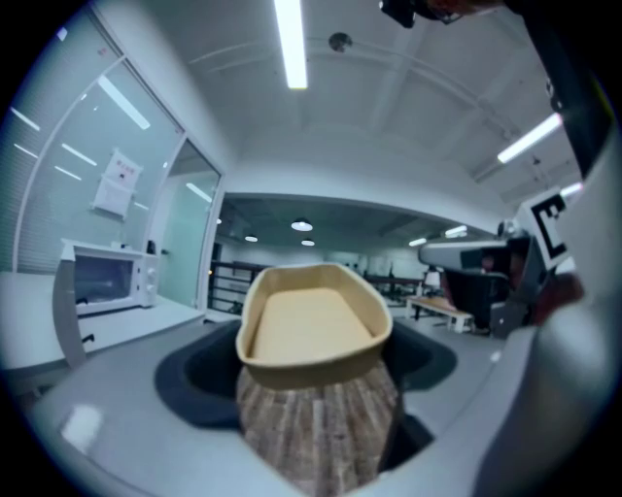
What's the depth of pixel <419, 292> in this frame?
1) 2.78 metres
2) 1.61 metres
2

Please determine how far apart pixel <419, 292> and pixel <320, 182> are.
1) 1.45 metres
2) 2.07 metres
2

How far is pixel <427, 160> from me, looking through this camera?
1) 1.38 metres
2) 2.21 metres
2

How far does pixel <427, 160> sit from pixel <419, 188>?
1) 1.87 metres
2) 0.54 metres
3) 1.23 metres
4) 0.82 metres
4

How far away does pixel <320, 182> sit from the point where this was shot?
1) 3.20 metres
2) 2.08 metres
2

